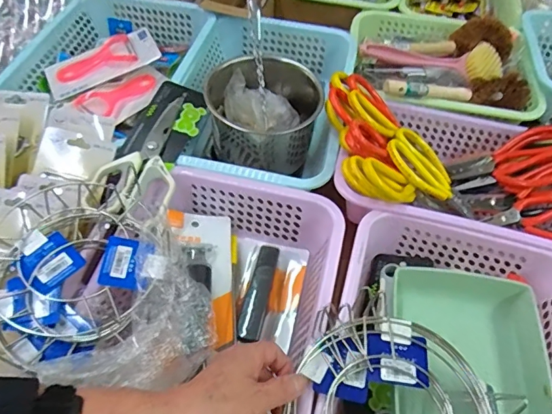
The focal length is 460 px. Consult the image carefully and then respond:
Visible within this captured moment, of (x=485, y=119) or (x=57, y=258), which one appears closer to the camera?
(x=57, y=258)

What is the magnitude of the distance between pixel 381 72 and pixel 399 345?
0.47 meters

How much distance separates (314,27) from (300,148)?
0.27 metres

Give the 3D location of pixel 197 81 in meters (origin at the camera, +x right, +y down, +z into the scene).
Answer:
(-0.120, -0.193, 0.701)

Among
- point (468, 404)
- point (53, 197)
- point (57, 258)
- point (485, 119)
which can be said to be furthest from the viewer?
point (485, 119)

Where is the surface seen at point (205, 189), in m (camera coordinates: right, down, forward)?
(-0.089, -0.022, 0.576)

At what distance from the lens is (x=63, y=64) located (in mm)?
715

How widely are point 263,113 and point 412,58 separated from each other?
289 millimetres

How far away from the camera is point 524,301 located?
18.77 inches

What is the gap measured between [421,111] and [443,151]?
0.229 feet

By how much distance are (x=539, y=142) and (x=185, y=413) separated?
1.842 ft

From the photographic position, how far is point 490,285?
492 millimetres

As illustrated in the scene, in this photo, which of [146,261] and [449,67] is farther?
[449,67]

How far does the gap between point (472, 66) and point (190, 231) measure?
0.50m

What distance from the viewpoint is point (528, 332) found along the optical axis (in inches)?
18.30

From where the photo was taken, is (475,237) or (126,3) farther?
(126,3)

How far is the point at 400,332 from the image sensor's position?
425 mm

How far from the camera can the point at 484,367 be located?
47.0 cm

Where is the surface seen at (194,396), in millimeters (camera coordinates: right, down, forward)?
(-59, 138, 332)

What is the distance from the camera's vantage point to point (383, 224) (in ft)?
1.84

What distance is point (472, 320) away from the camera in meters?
0.49

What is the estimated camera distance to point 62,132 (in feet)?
1.89

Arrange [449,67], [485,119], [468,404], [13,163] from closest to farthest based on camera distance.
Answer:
[468,404]
[13,163]
[485,119]
[449,67]
